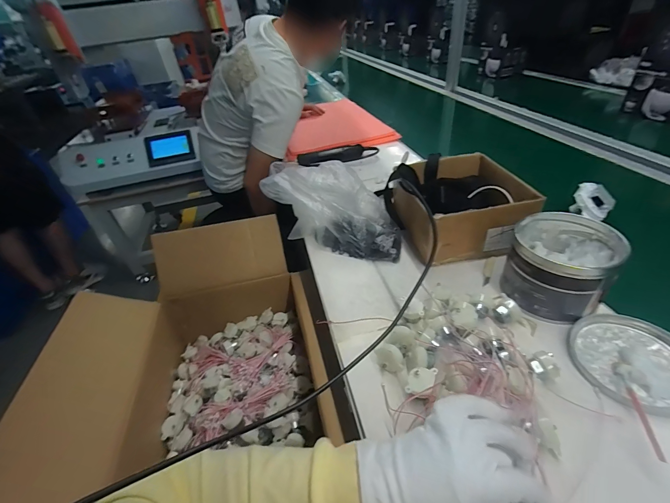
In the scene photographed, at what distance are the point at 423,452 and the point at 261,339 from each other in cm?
47.2

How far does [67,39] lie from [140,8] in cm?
39.6

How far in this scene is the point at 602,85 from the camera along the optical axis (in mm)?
1229

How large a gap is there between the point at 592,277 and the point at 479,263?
0.166 m

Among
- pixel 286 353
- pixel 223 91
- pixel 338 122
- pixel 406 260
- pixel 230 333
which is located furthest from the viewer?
pixel 338 122

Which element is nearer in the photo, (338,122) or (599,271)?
(599,271)

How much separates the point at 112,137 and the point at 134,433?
1404mm

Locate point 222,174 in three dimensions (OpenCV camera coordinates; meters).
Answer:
(-0.364, -0.250, 1.033)

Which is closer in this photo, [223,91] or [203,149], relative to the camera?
[223,91]

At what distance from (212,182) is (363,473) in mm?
993

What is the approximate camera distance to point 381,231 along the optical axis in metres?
0.580

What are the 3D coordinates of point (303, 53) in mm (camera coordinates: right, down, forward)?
(-96, -606, 976)

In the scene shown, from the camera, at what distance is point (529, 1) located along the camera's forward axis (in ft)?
4.332

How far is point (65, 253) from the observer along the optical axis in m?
1.609

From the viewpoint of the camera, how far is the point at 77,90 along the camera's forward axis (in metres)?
1.492

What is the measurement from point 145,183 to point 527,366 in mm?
1635

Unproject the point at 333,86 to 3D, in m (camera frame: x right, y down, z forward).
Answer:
(-0.007, -0.947, 1.827)

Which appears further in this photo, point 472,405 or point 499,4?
point 499,4

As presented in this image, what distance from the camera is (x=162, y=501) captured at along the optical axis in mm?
274

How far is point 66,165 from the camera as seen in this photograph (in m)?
1.407

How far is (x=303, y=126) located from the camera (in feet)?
3.912

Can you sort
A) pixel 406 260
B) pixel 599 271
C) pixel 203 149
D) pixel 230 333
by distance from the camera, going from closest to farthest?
pixel 599 271, pixel 406 260, pixel 230 333, pixel 203 149

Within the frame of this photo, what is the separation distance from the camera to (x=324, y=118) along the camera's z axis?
1.259 metres
